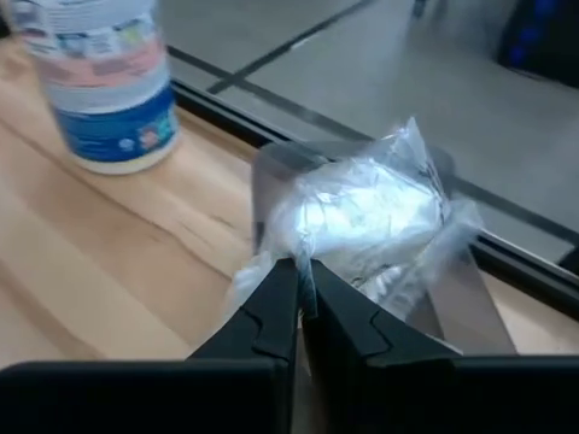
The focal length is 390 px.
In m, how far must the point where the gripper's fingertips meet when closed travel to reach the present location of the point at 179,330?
0.18

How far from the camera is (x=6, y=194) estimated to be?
328mm

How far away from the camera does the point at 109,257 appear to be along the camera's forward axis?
0.30 meters

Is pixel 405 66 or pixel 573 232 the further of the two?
pixel 405 66

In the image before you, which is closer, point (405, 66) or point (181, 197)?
point (181, 197)

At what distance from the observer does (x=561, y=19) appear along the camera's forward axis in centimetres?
205.3

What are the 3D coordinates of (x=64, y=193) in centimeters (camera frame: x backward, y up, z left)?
(-33.4, 2.1, 19.8)

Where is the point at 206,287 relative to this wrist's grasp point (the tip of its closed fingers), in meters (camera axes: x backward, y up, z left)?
(-0.178, -0.034, 0.066)

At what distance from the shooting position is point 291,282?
0.294 feet

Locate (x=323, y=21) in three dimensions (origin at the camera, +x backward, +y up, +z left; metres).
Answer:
(-2.562, 1.279, -0.222)

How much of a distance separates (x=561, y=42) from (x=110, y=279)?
101.74 inches

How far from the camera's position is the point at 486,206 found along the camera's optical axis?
1.58 m

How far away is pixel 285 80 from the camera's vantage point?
207.0cm

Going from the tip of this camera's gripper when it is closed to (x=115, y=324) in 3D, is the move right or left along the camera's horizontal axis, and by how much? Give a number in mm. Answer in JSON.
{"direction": "left", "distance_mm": 124}

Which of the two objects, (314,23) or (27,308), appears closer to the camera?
(27,308)

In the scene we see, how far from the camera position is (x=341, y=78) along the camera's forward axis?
2113 millimetres

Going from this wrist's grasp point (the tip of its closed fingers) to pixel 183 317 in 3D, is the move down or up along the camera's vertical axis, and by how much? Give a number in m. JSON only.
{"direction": "down", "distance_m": 0.052}

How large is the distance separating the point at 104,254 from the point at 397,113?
72.77 inches

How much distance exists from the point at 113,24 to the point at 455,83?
2.23m

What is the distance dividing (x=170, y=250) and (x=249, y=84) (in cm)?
186.1

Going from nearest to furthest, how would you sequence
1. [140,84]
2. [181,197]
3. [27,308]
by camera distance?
[27,308] < [140,84] < [181,197]

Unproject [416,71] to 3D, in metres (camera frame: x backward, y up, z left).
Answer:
(-2.216, 0.810, -0.706)

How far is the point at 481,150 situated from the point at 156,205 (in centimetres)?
178.4

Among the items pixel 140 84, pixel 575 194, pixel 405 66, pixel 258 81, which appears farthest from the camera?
pixel 405 66

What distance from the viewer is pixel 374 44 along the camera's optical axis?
2401 mm

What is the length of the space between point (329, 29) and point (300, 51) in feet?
1.17

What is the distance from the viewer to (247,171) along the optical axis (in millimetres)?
370
